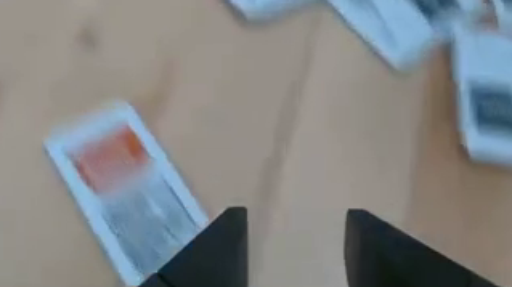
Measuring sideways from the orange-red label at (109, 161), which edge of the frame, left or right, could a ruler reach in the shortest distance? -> Left
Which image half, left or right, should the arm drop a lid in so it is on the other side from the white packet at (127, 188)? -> Right
